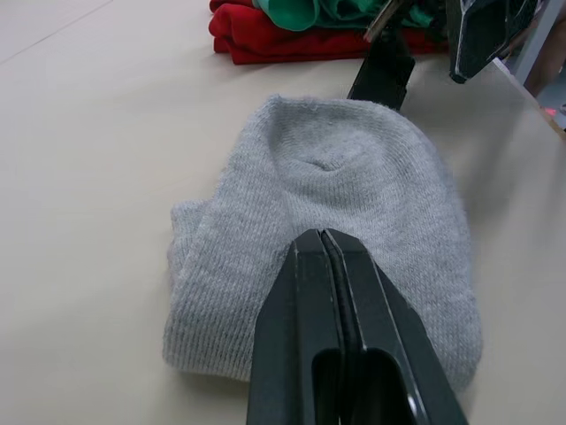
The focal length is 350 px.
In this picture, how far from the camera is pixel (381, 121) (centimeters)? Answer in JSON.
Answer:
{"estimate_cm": 13.3}
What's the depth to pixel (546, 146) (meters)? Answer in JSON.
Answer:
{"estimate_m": 0.195}
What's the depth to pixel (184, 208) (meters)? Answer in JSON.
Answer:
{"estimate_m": 0.106}
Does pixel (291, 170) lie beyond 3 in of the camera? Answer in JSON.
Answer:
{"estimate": true}
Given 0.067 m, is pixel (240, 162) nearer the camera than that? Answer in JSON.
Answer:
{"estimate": false}
